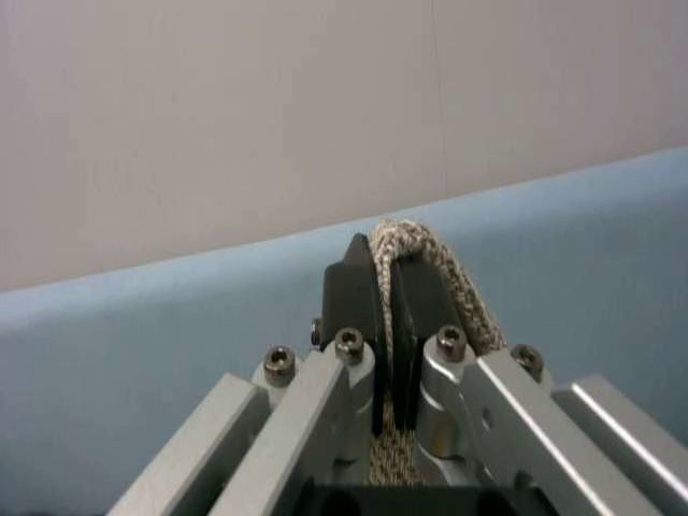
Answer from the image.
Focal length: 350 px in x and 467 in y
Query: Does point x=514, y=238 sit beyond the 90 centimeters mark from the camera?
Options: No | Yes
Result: No
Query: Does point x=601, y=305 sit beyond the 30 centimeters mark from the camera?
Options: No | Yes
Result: Yes
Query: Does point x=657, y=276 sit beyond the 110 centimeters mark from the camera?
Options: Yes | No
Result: No
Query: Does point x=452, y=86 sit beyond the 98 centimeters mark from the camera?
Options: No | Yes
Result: No
